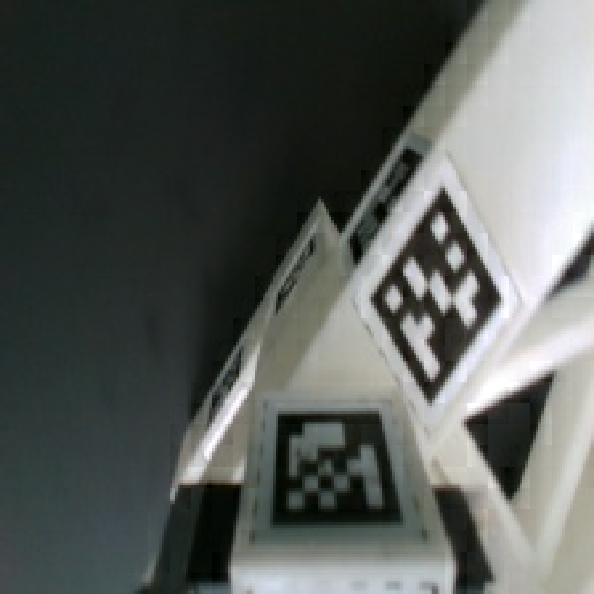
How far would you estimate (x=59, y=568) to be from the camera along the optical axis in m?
0.21

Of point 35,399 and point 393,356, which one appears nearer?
point 393,356

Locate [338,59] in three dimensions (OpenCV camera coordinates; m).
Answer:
(0.015, -0.055, 0.176)

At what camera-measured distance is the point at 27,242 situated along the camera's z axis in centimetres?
19.1

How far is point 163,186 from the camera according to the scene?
18.6 cm

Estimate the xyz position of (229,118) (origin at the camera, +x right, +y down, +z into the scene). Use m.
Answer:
(-0.031, -0.042, 0.180)

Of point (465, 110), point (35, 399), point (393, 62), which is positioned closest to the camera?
point (465, 110)

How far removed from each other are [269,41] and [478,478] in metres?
0.13

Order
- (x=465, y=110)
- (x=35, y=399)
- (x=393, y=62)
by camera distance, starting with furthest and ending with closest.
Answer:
(x=35, y=399) > (x=393, y=62) > (x=465, y=110)

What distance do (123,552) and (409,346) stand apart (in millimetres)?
179

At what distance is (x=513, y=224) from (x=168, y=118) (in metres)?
0.14

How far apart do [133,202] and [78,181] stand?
25 millimetres

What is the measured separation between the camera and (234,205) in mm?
186

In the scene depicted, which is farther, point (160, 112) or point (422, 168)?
point (160, 112)

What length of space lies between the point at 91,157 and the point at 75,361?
0.181ft

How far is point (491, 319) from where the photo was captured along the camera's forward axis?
0.09 meters

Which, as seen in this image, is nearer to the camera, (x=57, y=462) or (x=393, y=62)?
(x=393, y=62)

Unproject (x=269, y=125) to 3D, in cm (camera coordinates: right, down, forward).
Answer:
(-1.4, -4.0, 18.0)

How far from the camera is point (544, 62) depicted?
0.265 feet

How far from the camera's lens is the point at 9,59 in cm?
18.0

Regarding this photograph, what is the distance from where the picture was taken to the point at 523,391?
194mm

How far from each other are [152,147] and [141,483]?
92 mm

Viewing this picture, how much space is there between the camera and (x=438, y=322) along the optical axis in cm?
8.8
